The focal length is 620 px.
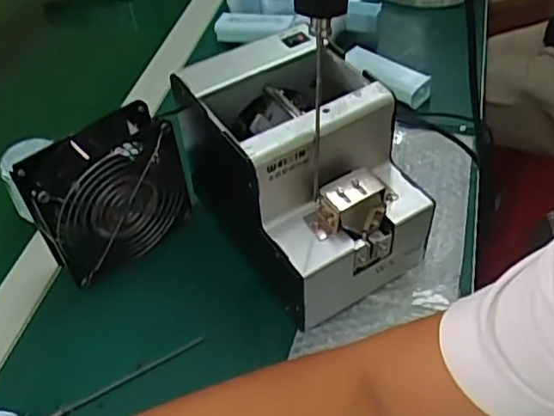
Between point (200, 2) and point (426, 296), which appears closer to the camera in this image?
point (426, 296)

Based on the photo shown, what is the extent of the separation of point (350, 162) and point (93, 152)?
19.2 cm

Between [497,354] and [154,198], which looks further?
[154,198]

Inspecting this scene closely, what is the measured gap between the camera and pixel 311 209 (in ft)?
1.491

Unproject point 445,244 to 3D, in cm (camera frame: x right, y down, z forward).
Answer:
(14.5, 3.1, 52.4)

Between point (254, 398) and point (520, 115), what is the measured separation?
676mm

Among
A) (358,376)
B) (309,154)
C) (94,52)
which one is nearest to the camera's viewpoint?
(358,376)

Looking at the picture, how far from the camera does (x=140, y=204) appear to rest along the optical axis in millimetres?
512

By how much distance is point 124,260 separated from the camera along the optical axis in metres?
0.528

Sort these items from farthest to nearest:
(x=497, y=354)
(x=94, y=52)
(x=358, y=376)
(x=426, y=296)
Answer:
(x=94, y=52), (x=426, y=296), (x=358, y=376), (x=497, y=354)

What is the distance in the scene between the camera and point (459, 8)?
79.0 centimetres

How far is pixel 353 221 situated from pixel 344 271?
6.5 cm

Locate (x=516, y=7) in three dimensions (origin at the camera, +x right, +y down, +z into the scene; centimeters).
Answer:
(57.4, -48.0, 145.2)

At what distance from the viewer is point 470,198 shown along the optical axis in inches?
22.11

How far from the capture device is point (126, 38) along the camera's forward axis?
3.195 ft

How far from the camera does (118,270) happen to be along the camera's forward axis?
529mm

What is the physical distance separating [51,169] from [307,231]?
0.200 meters

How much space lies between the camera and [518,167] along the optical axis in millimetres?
1113

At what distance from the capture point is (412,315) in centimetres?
49.0

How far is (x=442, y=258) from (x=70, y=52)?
81.5 cm

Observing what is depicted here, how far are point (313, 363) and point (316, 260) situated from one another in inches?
3.20

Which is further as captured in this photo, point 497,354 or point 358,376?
point 358,376

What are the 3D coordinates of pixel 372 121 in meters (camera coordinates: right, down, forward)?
(0.069, -0.062, 0.443)
